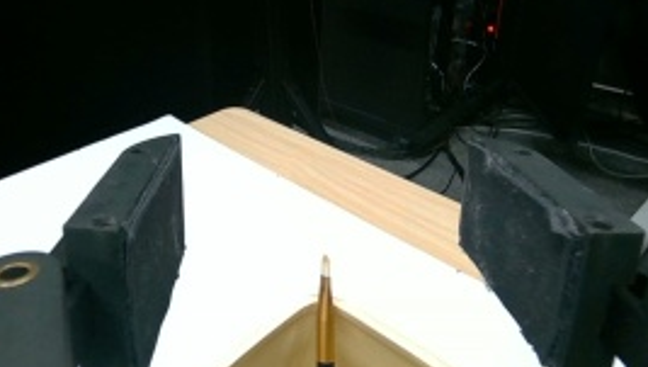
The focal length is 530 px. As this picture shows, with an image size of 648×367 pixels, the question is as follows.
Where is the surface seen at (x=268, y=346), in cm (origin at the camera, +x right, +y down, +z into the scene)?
(-2.4, 6.7, 22.3)

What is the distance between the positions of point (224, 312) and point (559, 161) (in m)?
1.598

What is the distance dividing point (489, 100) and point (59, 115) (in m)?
1.455

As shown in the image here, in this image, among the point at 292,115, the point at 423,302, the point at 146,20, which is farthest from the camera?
the point at 292,115

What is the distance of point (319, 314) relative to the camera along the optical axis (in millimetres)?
235

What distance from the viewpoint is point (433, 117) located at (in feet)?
5.821

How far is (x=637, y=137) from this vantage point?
185.2 cm

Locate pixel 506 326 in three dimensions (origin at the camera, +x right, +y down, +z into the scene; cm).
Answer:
(11.8, 9.3, 36.7)

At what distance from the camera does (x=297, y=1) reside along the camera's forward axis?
5.013 feet

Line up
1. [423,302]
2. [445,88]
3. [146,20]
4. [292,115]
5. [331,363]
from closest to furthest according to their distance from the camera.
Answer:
[331,363]
[423,302]
[146,20]
[292,115]
[445,88]

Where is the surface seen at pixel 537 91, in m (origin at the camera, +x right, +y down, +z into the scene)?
(0.748, -0.330, 1.908)

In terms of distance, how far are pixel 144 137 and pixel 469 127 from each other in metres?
1.513

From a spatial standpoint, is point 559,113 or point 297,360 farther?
point 559,113

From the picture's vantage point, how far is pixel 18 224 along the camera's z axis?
457 millimetres

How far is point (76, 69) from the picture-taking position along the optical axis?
49.83 inches

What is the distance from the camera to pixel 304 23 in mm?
1564

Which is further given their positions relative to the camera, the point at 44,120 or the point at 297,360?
the point at 44,120

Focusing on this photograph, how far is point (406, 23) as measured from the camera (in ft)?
5.040

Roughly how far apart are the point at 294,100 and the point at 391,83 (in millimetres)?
309

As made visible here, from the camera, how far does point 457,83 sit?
6.140ft

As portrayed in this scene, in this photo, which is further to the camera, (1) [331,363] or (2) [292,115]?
(2) [292,115]

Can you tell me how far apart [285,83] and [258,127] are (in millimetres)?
990

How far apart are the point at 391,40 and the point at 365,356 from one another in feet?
4.767
